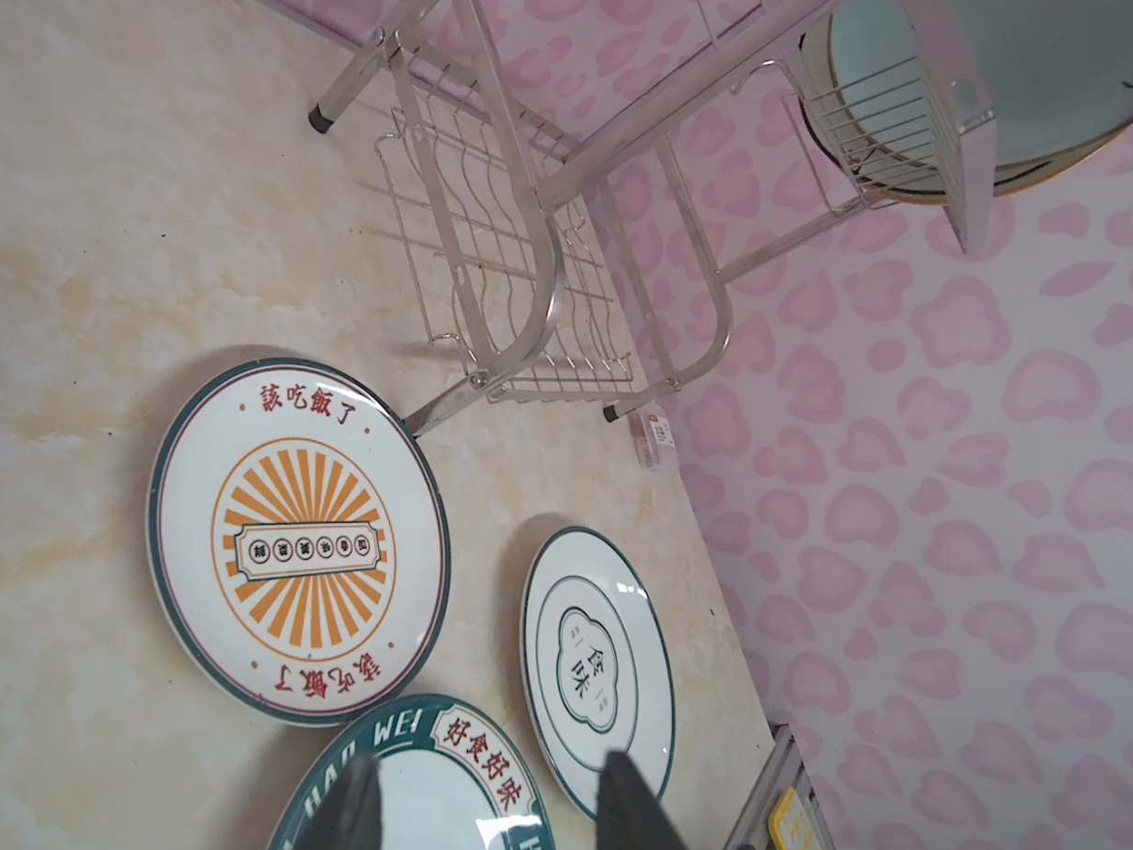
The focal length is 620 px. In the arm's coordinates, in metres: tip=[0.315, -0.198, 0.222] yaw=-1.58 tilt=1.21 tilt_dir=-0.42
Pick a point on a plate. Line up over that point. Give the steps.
Plate: pixel (301, 558)
Going straight down, the gripper lands at: (26, 831)
Error right in the picture ≈ 0.084 m
Error up in the picture ≈ 0.115 m
Picture right, in the arm's axes = (cos(yaw), sin(yaw)) = (cos(-1.58), sin(-1.58)) = (-0.009, -1.000)
Picture up, in the arm's axes = (-sin(yaw), cos(yaw)) = (1.000, -0.009)
Move = error right × picture right + error up × picture up = 0.084 × (-0.009, -1.000) + 0.115 × (1.000, -0.009) = (0.114, -0.085) m
New position = tip + move = (0.315, -0.198) + (0.114, -0.085) = (0.429, -0.283) m
Length of the move = √(0.114² + (-0.085)²) = 0.142 m
Lined up to begin with (within 0.02 m)? 0.142 ≥ 0.02, so no
